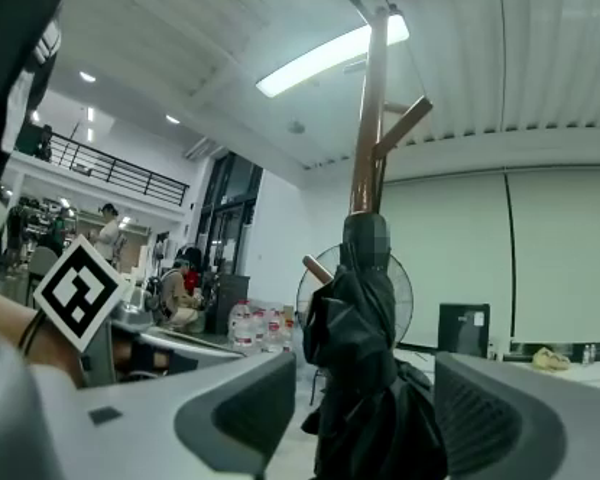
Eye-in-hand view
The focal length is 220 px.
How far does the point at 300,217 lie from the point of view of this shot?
Roughly 3.57 meters.
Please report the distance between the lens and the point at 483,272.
About 1.74 meters from the camera.
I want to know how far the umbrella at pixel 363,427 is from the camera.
0.12 meters.
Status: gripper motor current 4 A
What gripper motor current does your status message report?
The status message reports a gripper motor current of 4 A.
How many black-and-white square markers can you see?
There is one black-and-white square marker.
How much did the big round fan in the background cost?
I can't tell the fan's price from a photo.
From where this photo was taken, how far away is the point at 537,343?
Roughly 1.20 meters from the viewpoint.
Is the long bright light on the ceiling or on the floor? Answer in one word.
Ceiling
